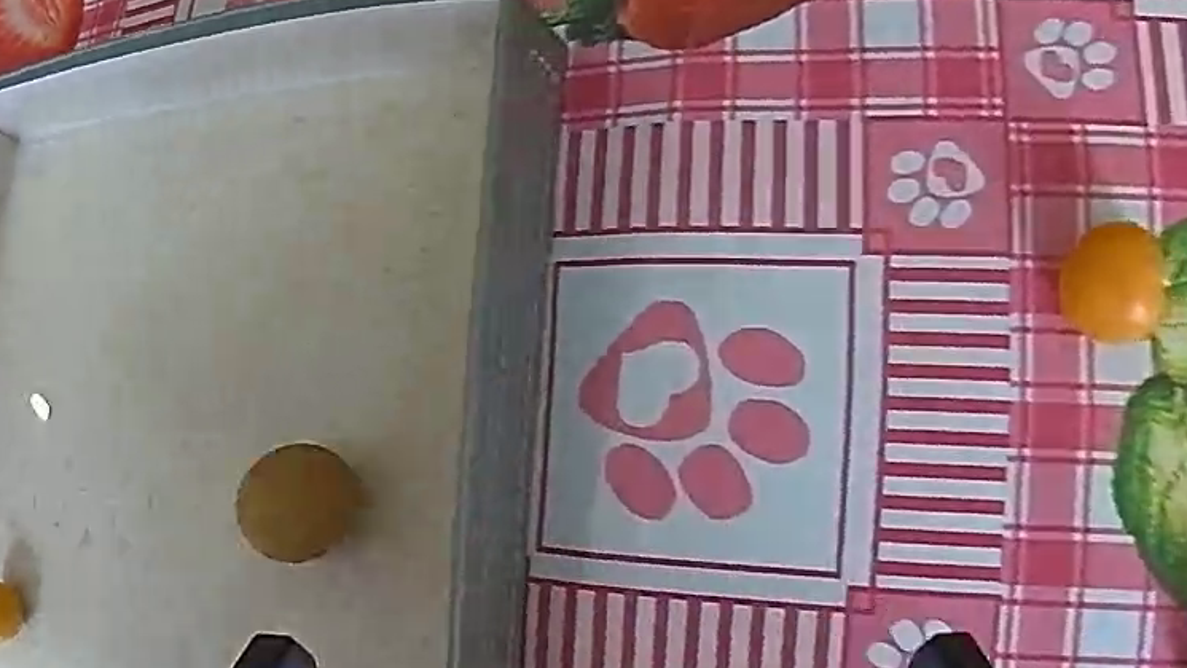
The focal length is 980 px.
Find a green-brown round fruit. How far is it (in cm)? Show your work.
Position in the image: (300, 501)
Edges: (261, 458), (332, 547)
Apparent size = sqrt((332 - 261)**2 + (547 - 458)**2) = 114 px
Real size ~ 2.4 cm
Distance = focal length * real size / apparent size = 980 * 2.4 / 114 = 20.6 cm
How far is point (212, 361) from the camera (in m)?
0.234
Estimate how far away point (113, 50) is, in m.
0.220
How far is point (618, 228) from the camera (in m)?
0.203
